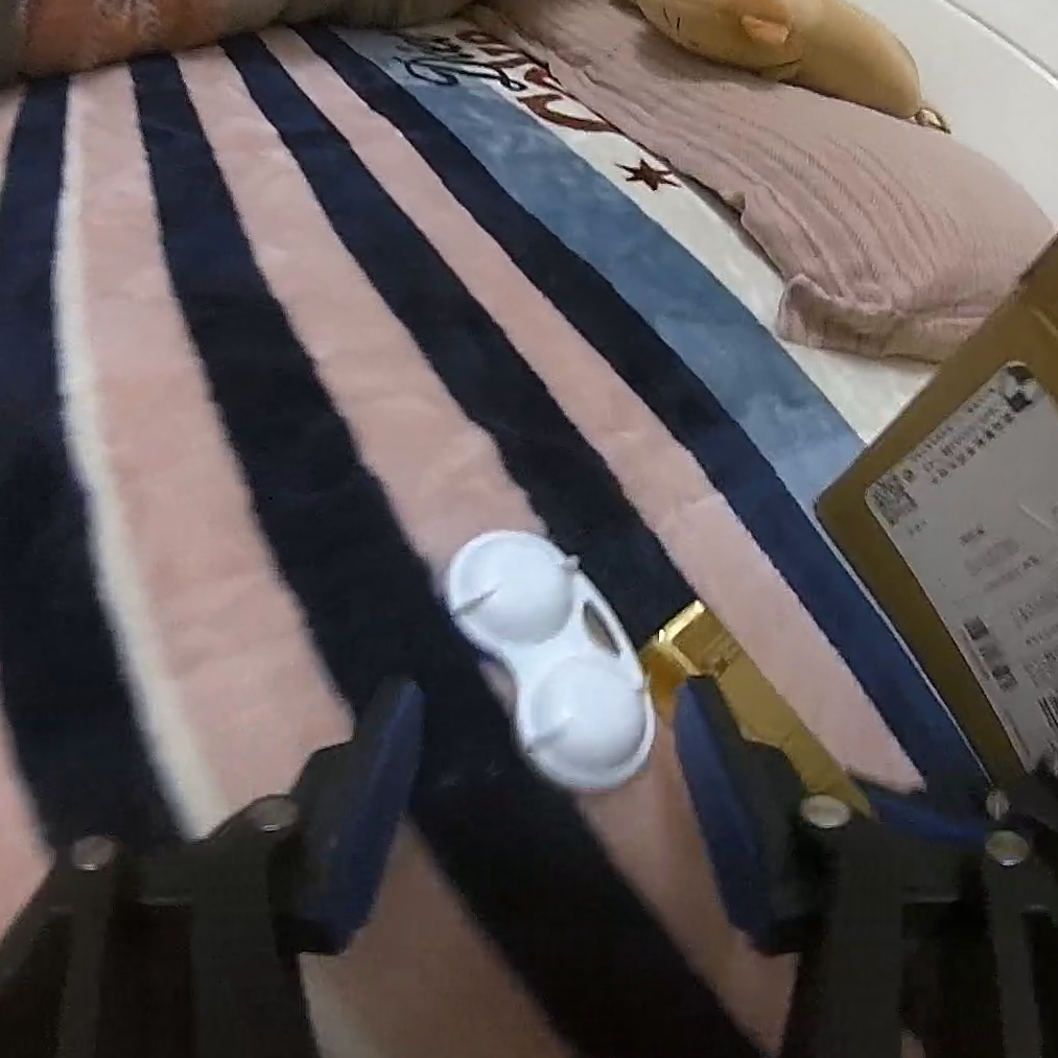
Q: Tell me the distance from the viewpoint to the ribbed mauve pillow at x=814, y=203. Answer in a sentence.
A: The camera sees the ribbed mauve pillow at x=814, y=203 at a depth of 0.281 m.
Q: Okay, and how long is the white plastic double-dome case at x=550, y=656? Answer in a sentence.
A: Physically, the white plastic double-dome case at x=550, y=656 is about 0.065 m in length.
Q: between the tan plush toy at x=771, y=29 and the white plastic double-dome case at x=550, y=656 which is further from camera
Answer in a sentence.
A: Checking the tan plush toy at x=771, y=29 against the white plastic double-dome case at x=550, y=656, the farther from the camera turns out to be the tan plush toy.
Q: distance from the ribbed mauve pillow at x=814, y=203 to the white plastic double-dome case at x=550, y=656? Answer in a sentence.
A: As the crow flies, the ribbed mauve pillow at x=814, y=203 to the white plastic double-dome case at x=550, y=656 is 0.277 m.
